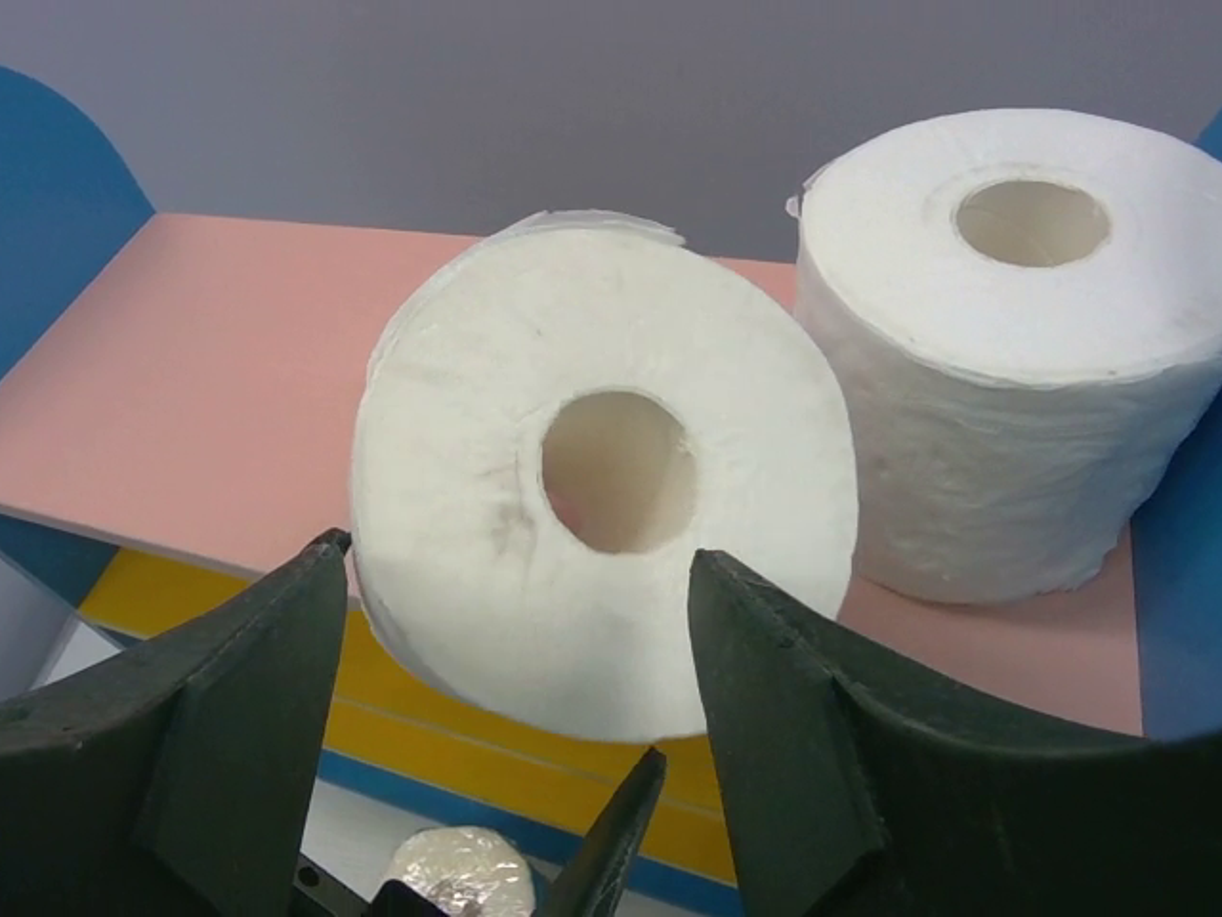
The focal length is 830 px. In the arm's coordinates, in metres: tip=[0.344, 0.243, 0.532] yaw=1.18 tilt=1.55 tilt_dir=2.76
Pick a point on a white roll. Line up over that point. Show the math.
White roll: at (1051, 268)
Spot straight below the gripper: (526, 593)
Gap right in the image ≈ 0.127 m
Gap up in the image ≈ 0.082 m
Image right, in the arm's axes = (cos(yaw), sin(yaw)) = (cos(1.18), sin(1.18)) = (0.381, 0.925)
Image up, in the arm's axes = (-sin(yaw), cos(yaw)) = (-0.925, 0.381)
Move = gap right × image right + gap up × image up = 0.127 × (0.381, 0.925) + 0.082 × (-0.925, 0.381) = (-0.027, 0.149) m
Goal = tip + move = (0.344, 0.243) + (-0.027, 0.149) = (0.317, 0.392) m
Length of the move = √((-0.027)² + 0.149²) = 0.151 m
Lined up before the move (within 0.02 m)? 0.151 ≥ 0.02, so no
